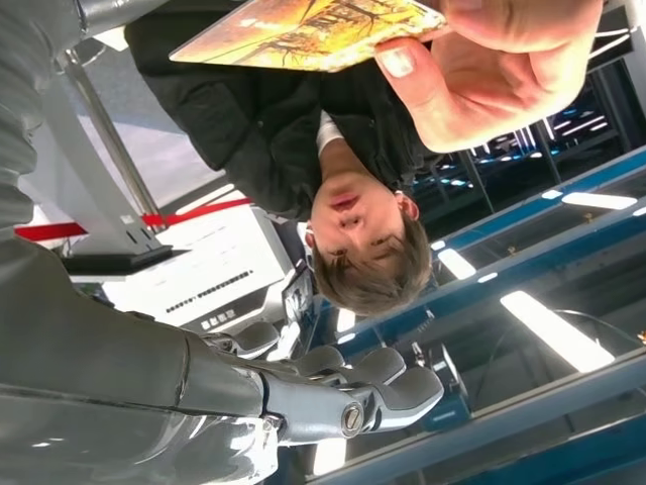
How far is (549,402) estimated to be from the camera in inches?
79.35

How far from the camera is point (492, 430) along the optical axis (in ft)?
6.908

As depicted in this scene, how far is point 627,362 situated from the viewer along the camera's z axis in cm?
189.7

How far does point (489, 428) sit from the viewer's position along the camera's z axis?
2109mm

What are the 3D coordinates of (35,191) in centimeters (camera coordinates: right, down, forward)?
(-87.9, -15.6, 132.9)

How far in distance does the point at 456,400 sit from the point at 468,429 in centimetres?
23.8

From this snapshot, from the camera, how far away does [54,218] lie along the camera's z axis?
4.477ft

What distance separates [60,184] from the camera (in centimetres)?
131.5

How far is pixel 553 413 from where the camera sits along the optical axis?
79.32 inches

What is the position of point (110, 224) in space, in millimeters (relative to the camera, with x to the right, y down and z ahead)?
(-649, -54, 1329)

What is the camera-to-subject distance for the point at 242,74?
0.590m

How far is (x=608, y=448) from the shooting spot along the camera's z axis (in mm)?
1756

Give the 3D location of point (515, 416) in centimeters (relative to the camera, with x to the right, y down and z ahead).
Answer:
(93.0, 84.3, 206.9)

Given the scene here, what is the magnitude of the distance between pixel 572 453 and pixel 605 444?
13.1 cm
